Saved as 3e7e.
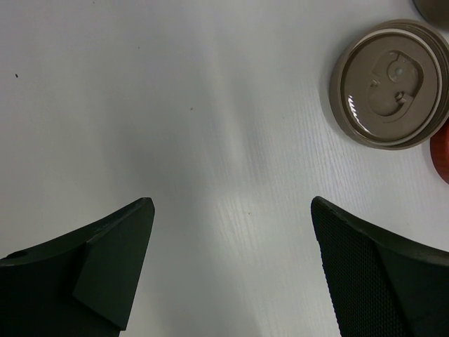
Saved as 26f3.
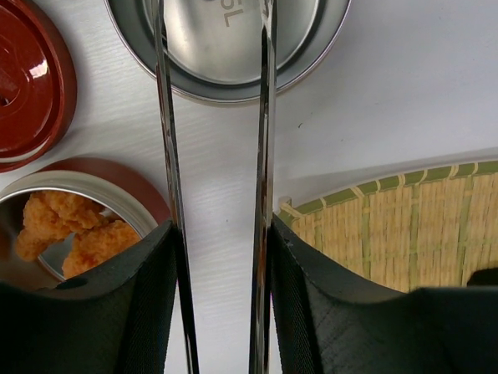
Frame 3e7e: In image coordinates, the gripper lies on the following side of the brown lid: left.
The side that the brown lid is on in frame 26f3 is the left.
